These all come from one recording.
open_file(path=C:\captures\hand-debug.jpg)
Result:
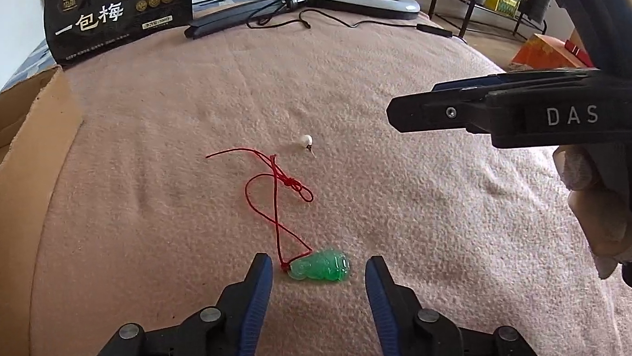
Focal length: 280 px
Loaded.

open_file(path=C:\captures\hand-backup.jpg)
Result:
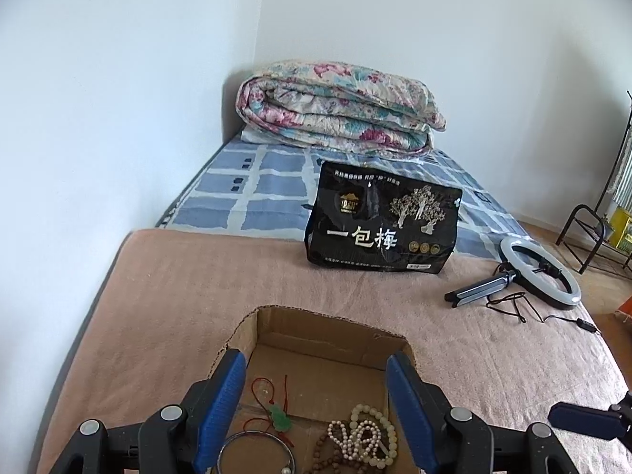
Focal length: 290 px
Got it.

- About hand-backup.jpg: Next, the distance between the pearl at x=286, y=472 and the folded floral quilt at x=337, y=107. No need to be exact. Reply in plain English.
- The vector from the pearl at x=286, y=472 to the folded floral quilt at x=337, y=107 has a length of 39 in.
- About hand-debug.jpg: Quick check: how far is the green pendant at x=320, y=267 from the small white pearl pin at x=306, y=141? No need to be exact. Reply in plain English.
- The direct distance between the green pendant at x=320, y=267 and the small white pearl pin at x=306, y=141 works out to 4 in.
